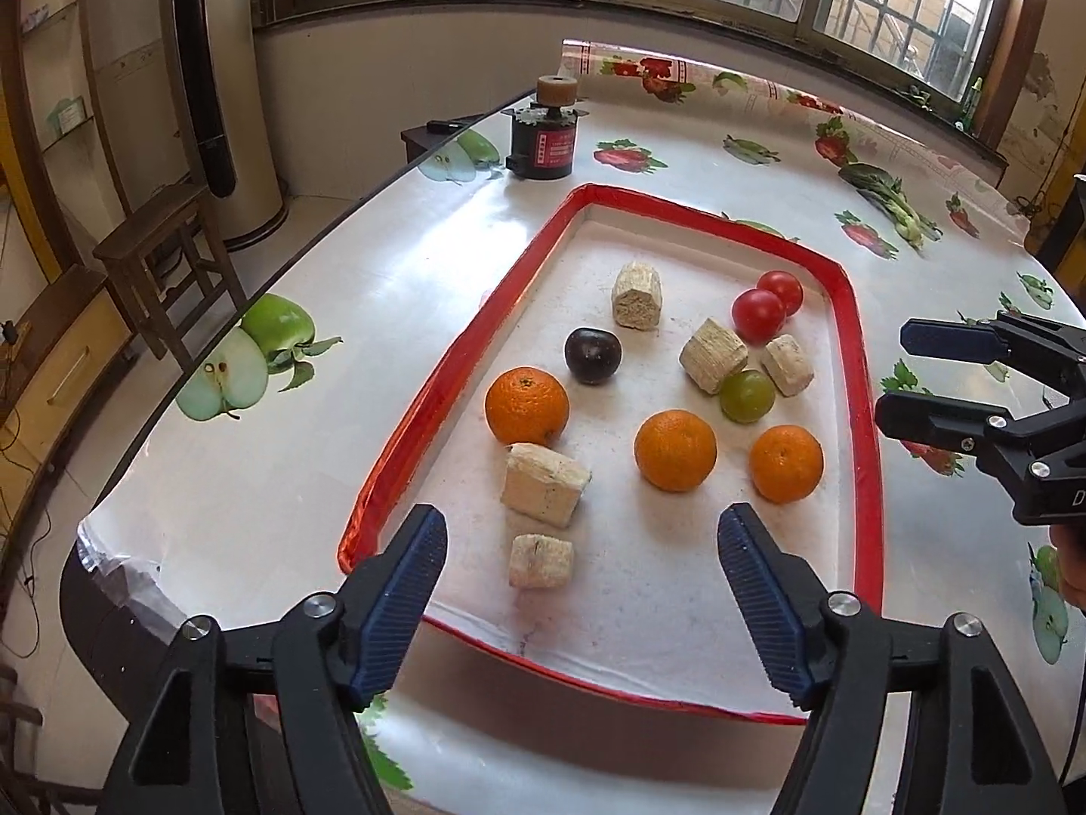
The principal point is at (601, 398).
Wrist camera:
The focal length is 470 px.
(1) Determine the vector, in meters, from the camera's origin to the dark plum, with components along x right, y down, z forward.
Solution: [0.006, -0.015, 0.220]
